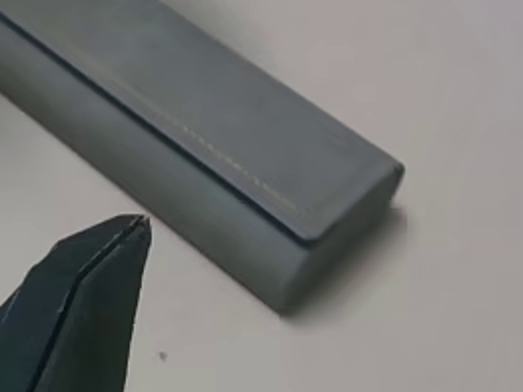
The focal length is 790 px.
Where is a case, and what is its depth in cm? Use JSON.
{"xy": [170, 117], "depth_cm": 23.1}
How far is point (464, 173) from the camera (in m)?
0.28
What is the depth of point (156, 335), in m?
0.21
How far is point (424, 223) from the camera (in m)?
0.26
